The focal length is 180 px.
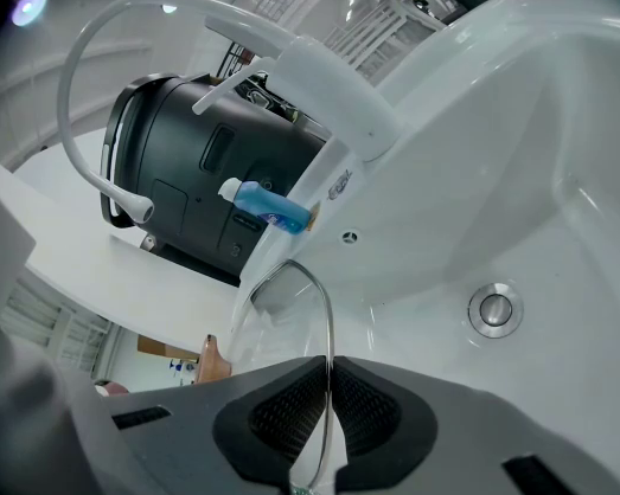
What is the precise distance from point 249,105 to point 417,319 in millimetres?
618

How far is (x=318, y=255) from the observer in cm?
22.7

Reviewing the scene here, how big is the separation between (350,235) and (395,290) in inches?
4.08

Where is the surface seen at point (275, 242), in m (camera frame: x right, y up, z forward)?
(-0.064, 0.010, 0.337)

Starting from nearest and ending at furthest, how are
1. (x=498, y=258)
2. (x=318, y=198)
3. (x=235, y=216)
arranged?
1. (x=498, y=258)
2. (x=318, y=198)
3. (x=235, y=216)

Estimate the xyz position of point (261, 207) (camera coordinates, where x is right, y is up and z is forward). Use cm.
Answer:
(-6.0, 4.9, 22.1)

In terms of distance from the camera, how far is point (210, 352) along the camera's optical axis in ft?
0.553

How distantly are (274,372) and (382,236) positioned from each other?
0.163m

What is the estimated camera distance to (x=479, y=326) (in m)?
0.129

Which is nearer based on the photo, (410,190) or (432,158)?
(432,158)

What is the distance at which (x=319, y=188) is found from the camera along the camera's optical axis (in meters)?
0.246

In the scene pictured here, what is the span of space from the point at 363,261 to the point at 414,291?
8.2 centimetres

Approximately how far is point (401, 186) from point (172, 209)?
0.609m

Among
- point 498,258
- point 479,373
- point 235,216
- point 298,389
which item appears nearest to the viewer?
point 298,389

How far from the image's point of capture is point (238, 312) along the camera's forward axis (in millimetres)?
384

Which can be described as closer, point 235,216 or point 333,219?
point 333,219

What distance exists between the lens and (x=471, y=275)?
159 millimetres

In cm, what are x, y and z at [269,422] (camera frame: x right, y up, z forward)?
(-1.8, -6.7, 5.1)

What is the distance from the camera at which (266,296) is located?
1.056ft

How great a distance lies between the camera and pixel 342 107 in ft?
0.399

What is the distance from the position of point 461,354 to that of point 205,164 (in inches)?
24.75

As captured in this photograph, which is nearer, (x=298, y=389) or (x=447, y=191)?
(x=298, y=389)

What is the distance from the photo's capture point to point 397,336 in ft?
0.639
